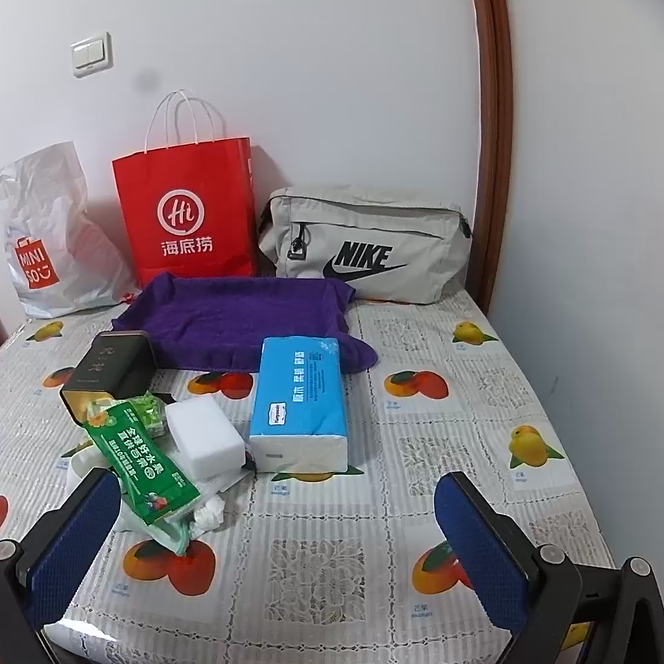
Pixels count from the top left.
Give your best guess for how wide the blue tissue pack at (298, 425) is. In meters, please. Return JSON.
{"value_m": 0.084}
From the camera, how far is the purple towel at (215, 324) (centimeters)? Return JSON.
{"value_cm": 57.0}
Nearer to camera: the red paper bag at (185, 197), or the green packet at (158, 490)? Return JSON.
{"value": "green packet"}
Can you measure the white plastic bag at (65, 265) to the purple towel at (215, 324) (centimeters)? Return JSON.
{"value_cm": 29.8}
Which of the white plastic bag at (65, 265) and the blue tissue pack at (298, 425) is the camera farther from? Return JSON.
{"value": "white plastic bag"}
